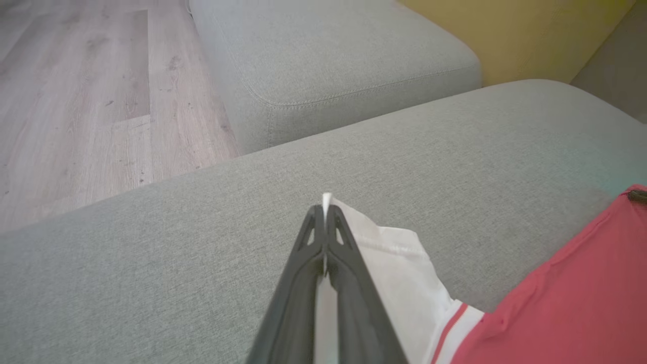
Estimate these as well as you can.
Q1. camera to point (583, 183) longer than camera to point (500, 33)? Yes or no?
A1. No.

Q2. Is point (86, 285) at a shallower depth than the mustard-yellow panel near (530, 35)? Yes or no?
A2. Yes.

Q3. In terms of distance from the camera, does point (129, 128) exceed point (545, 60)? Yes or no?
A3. Yes.

